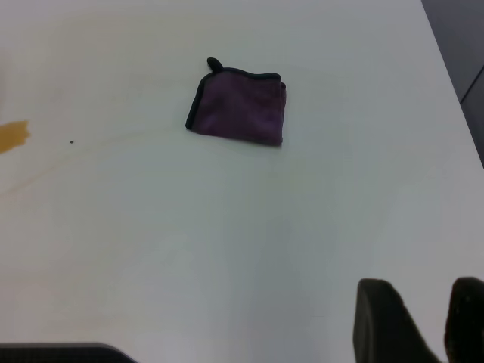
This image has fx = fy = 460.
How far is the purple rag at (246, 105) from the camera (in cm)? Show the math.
True span ~ 11.7 cm
Endpoints: (196, 93), (283, 114)
Span in the image = sqrt((283 - 196)**2 + (114 - 93)**2) = 89 px
Distance = focal length * true span / span in the image = 460 * 11.7 / 89 = 60.5 cm
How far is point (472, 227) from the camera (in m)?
0.543
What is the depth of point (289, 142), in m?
0.592
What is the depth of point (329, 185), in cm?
56.1
